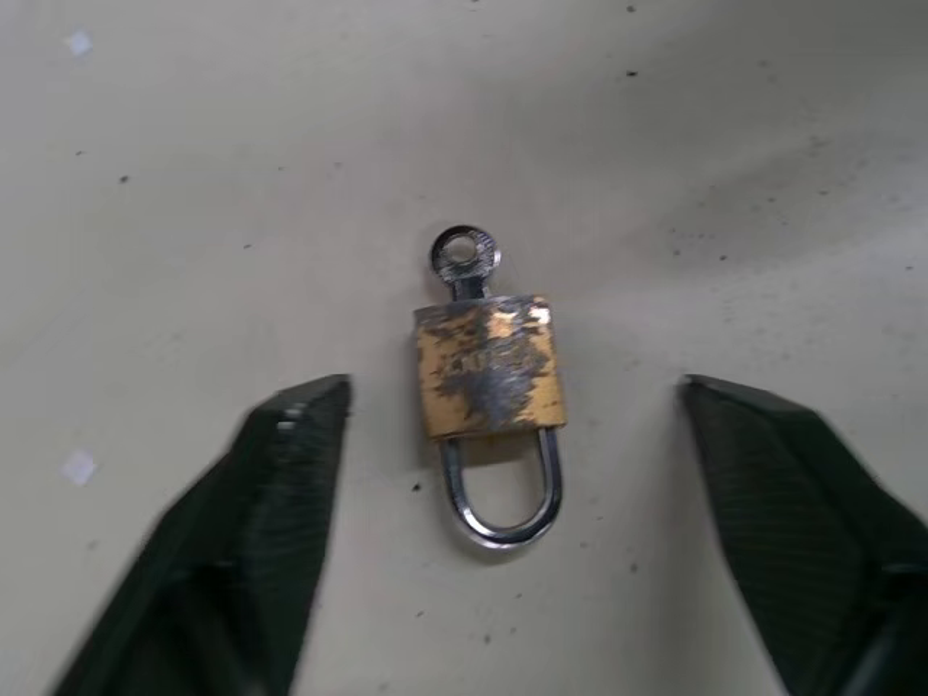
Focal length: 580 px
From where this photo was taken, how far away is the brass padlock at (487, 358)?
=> 9.6 centimeters
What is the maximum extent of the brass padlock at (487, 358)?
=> 5.8 centimeters
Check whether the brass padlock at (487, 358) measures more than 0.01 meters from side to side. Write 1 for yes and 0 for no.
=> 1
